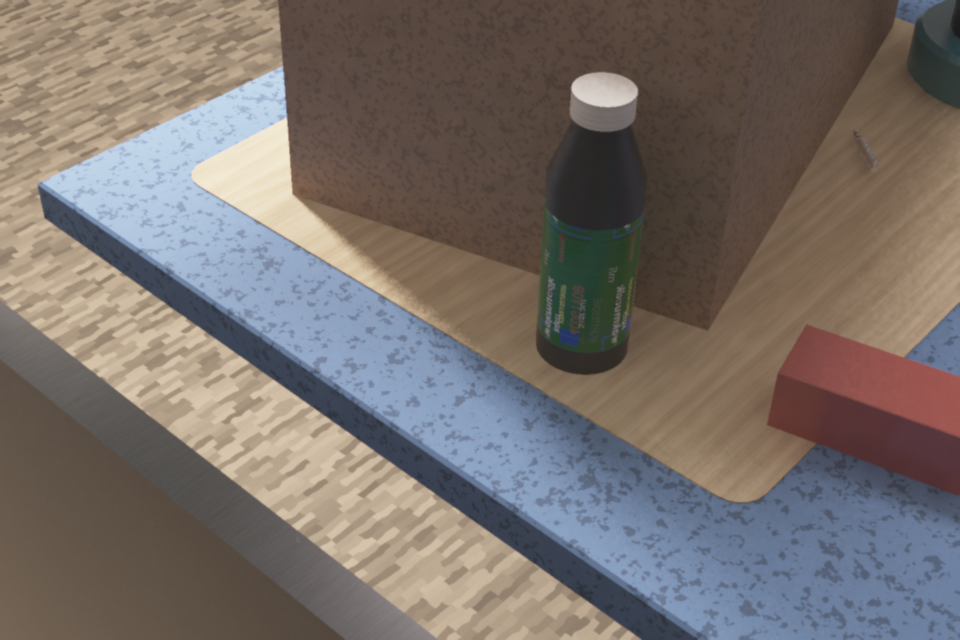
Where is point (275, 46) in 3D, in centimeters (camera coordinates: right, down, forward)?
(-38.3, -51.2, 271.8)

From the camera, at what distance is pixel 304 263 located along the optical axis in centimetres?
80.8

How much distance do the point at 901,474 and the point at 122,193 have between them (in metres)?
0.467

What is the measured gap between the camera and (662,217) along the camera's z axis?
2.428 ft

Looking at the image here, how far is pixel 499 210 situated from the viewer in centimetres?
78.8

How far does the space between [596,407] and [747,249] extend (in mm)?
143

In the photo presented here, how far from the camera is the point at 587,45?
0.701m

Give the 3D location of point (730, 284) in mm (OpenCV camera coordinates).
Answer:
(135, -19, 785)

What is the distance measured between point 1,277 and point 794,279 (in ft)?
5.352

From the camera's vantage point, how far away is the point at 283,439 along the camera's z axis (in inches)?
75.70

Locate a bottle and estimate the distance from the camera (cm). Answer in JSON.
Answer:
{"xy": [592, 230], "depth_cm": 68.1}

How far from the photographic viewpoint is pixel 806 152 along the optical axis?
0.871 m

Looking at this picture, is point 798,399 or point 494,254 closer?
point 798,399

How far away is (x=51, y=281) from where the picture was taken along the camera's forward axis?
2.167 m

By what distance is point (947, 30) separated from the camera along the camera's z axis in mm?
956

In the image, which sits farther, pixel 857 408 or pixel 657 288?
pixel 657 288

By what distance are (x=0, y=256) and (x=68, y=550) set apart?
67.51 inches

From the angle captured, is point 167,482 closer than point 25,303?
Yes
